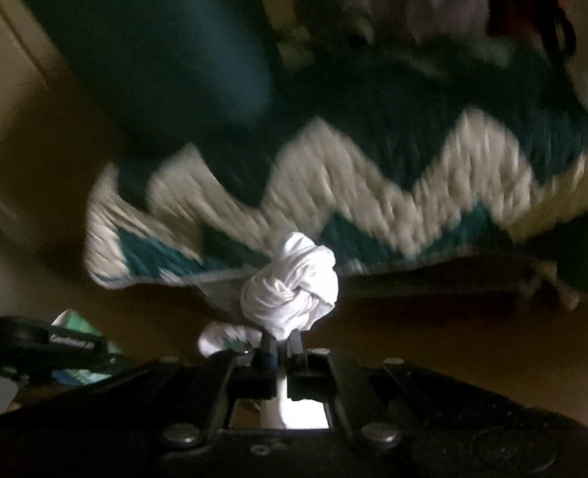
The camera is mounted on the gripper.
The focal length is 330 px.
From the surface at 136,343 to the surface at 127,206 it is 48 cm.
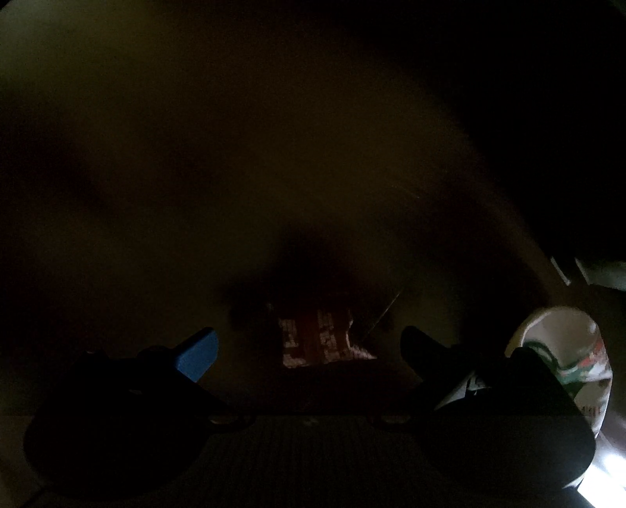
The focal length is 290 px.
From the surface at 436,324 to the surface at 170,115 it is 23 cm.
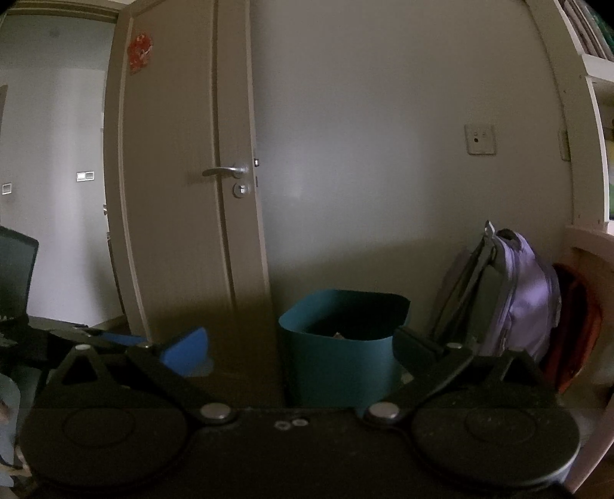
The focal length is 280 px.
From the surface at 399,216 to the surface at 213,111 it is 69 cm.
